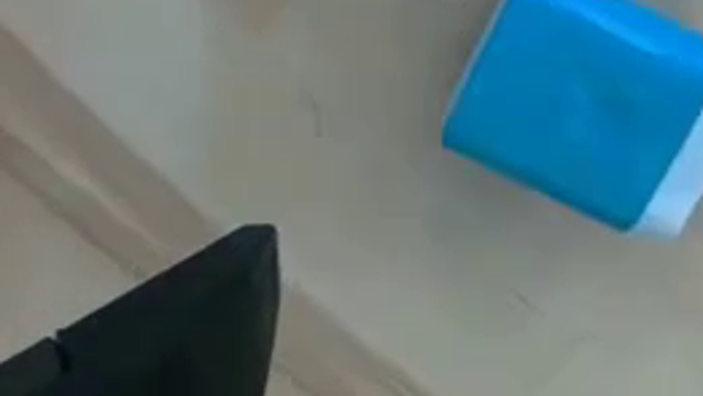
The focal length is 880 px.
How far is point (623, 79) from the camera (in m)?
0.13
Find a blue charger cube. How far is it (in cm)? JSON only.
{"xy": [604, 101], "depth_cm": 13.3}
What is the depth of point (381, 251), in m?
0.17
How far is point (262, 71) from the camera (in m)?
0.16
